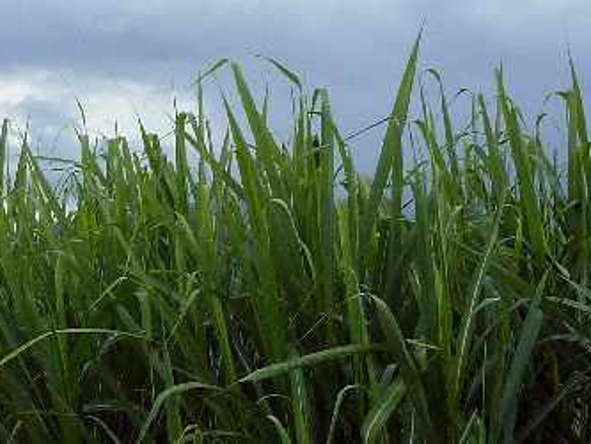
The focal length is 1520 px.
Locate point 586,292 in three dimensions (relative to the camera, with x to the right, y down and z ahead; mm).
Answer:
(427, 104, 2336)

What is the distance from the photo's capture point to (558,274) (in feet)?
8.34

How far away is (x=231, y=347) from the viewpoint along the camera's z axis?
2581mm

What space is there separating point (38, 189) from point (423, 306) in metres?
1.26

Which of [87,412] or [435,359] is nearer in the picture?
[435,359]

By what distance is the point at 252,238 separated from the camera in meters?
2.53

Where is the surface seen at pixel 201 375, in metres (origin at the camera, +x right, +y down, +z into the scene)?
(-0.15, 0.25, 2.50)

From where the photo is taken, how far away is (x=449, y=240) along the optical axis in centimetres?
254

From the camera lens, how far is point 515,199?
8.97 feet

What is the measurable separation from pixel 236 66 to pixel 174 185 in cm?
26

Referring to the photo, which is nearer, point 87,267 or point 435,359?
point 435,359

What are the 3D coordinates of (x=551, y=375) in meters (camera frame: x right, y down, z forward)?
(0.41, 0.25, 2.53)

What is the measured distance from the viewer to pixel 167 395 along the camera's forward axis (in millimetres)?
2301

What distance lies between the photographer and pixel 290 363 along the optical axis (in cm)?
224

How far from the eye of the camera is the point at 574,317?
2.50 meters

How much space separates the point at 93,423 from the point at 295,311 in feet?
1.80

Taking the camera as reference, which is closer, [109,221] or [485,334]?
[485,334]

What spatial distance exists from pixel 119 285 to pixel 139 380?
0.18 metres

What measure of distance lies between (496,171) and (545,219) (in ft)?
0.39

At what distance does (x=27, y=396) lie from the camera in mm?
2780

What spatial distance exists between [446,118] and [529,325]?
0.69 m
